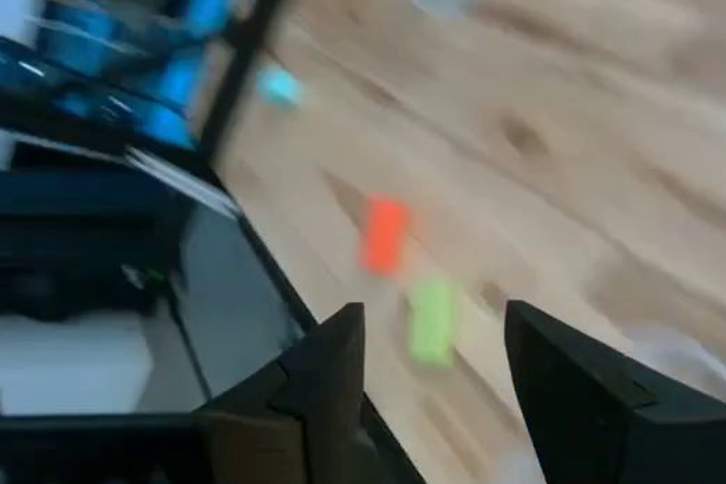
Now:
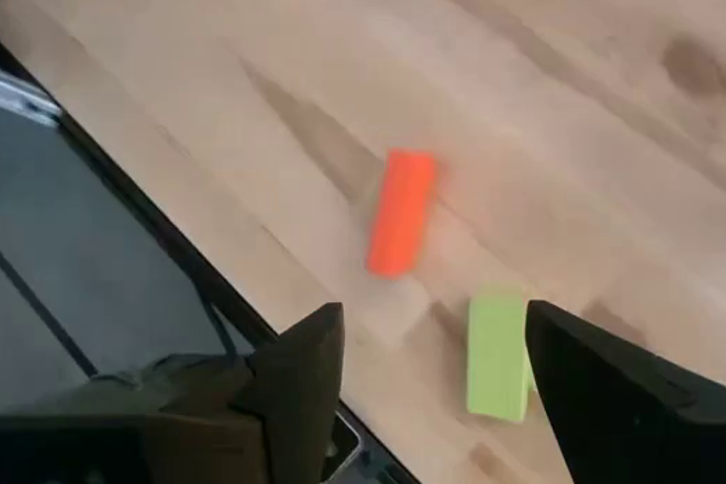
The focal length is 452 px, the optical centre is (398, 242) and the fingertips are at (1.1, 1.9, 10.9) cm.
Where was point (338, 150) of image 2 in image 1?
[358, 207]
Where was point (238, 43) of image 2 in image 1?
[321, 158]
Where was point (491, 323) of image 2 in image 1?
[427, 301]
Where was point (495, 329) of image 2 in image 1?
[430, 304]
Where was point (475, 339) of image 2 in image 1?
[419, 311]
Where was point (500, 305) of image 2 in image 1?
[433, 289]
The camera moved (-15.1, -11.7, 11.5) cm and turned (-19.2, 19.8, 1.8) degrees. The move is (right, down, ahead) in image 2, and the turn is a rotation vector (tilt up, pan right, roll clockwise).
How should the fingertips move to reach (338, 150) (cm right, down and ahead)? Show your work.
In image 1: (358, 207)
Lens distortion: small
Without the rotation = (358, 207) rotated by (19.2, -19.8, -1.8) degrees = (171, 34)
Shift in x = 171 - 338 = -167 px
Pixels from centre = 171 - 398 = -227 px
Depth = (focal length * move right - pixels from centre * move ahead) / shift = (452 * (-15.1) - (-227) * 11.5) / (-167) = (-6825.2 - (-2610.5)) / (-167) = -4214.7 / (-167) = 25.2 cm
Right of the camera = (x - centre x) * depth / focal length = (338 - 398) * 25.2 / 452 = -3.3 cm
Down from the camera = (y - centre y) * depth / focal length = (150 - 242) * 25.2 / 452 = -5.1 cm
Offset = (right, down, depth) - fingertips = (-3.3, -5.1, 25.2) - (1.1, 1.9, 10.9) = (-4.4, -7.0, 14.3) cm
Would closing now pinch that exact spot? no
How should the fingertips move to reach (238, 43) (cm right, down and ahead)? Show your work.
In image 1: (321, 158)
Lens distortion: small
Without the rotation = (321, 158) rotated by (19.2, -19.8, -1.8) degrees = (109, -38)
Shift in x = 109 - 238 = -129 px
Pixels from centre = 109 - 398 = -289 px
Depth = (focal length * move right - pixels from centre * move ahead) / shift = (452 * (-15.1) - (-289) * 11.5) / (-129) = (-6825.2 - (-3323.5)) / (-129) = -3501.7 / (-129) = 27.1 cm
Right of the camera = (x - centre x) * depth / focal length = (238 - 398) * 27.1 / 452 = -9.6 cm
Down from the camera = (y - centre y) * depth / focal length = (43 - 242) * 27.1 / 452 = -11.9 cm
Offset = (right, down, depth) - fingertips = (-9.6, -11.9, 27.1) - (1.1, 1.9, 10.9) = (-10.7, -13.8, 16.2) cm
Would closing now pinch that exact spot? no
